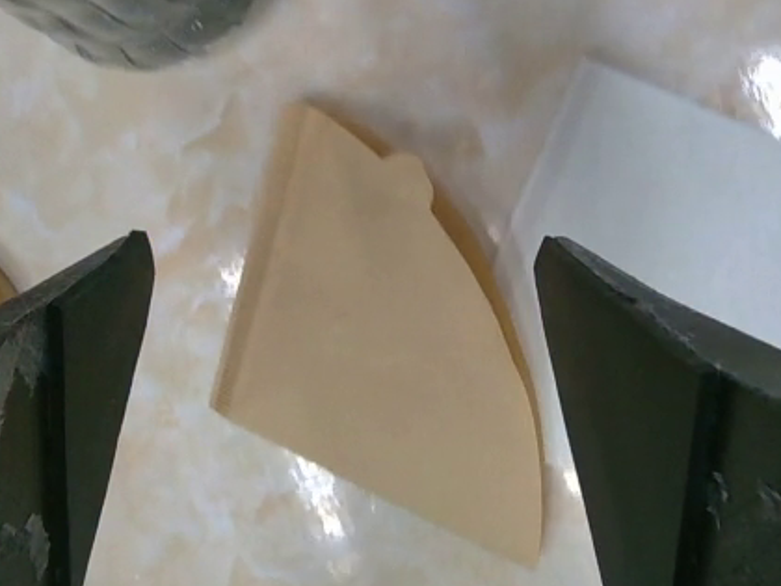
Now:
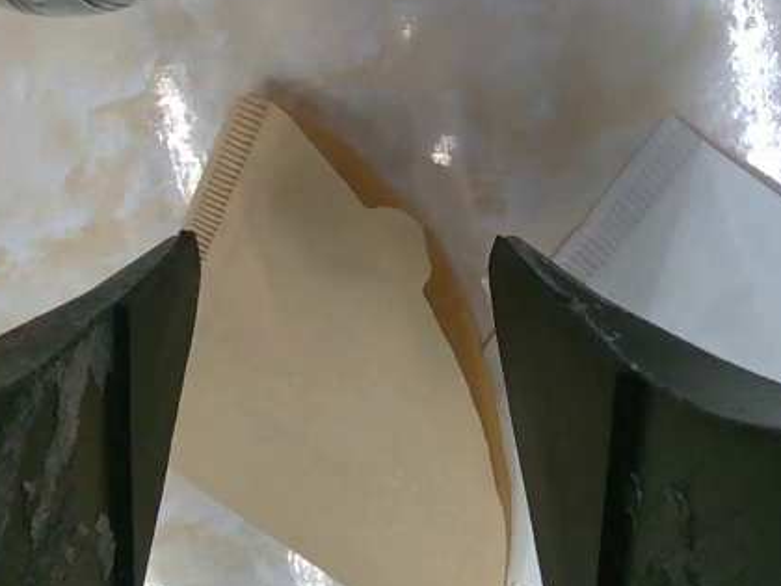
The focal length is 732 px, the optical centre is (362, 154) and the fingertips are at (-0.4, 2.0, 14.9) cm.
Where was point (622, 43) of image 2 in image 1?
[538, 17]
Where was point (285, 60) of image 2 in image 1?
[314, 79]
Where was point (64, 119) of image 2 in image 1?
[163, 160]
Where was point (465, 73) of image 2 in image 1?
[438, 60]
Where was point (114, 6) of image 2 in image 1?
[196, 53]
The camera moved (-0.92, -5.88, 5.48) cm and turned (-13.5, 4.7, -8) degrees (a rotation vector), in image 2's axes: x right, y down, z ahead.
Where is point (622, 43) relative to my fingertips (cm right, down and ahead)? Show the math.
Same point in image 1: (538, 17)
Lens distortion: small
Without the rotation = (538, 17) rotated by (13.5, -4.7, 8) degrees = (516, -145)
Shift in y = -145 - 43 = -188 px
Pixels from centre = -145 - 154 = -299 px
Depth = (focal length * move down - pixels from centre * move ahead) / shift = (732 * (-5.88) - (-299) * 5.48) / (-188) = (-4304.16 - (-1638.52)) / (-188) = -2665.64 / (-188) = 14.2 cm
Right of the camera = (x - centre x) * depth / focal length = (622 - 362) * 14.2 / 732 = 5.0 cm
Down from the camera = (y - centre y) * depth / focal length = (43 - 154) * 14.2 / 732 = -2.2 cm
From the fingertips = (right, down, depth) - fingertips = (5.0, -2.2, 14.2) - (-0.4, 2.0, 14.9) = (5.4, -4.2, -0.7) cm
Would closing now pinch that exact spot? no
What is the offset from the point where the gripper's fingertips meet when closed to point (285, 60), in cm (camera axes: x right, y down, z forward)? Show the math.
Same point in image 1: (314, 79)
Lens distortion: small
Without the rotation = (314, 79) rotated by (13.5, -4.7, 8) degrees = (273, -115)
Shift in y = -115 - 60 = -175 px
Pixels from centre = -115 - 154 = -269 px
Depth = (focal length * move down - pixels from centre * move ahead) / shift = (732 * (-5.88) - (-269) * 5.48) / (-175) = (-4304.16 - (-1474.12)) / (-175) = -2830.04 / (-175) = 16.2 cm
Right of the camera = (x - centre x) * depth / focal length = (285 - 362) * 16.2 / 732 = -1.7 cm
Down from the camera = (y - centre y) * depth / focal length = (60 - 154) * 16.2 / 732 = -2.1 cm
From the fingertips = (right, down, depth) - fingertips = (-1.7, -2.1, 16.2) - (-0.4, 2.0, 14.9) = (-1.3, -4.1, 1.3) cm
Would closing now pinch that exact spot? no
